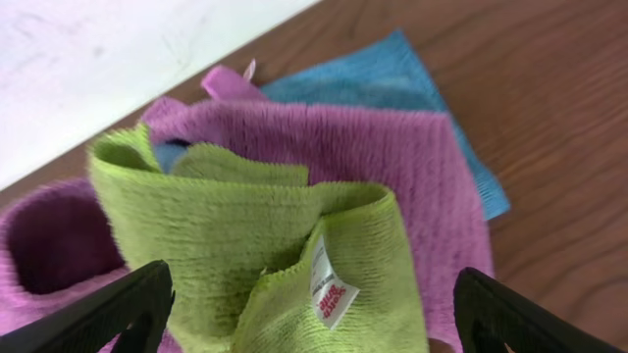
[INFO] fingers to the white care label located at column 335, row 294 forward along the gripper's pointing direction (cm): 3.5
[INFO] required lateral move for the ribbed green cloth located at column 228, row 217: left
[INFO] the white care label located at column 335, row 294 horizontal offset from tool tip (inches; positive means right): 0.4
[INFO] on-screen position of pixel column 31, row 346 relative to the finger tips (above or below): below
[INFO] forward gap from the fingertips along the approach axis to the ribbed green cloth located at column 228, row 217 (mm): 30
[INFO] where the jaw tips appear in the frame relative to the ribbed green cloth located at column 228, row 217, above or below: below
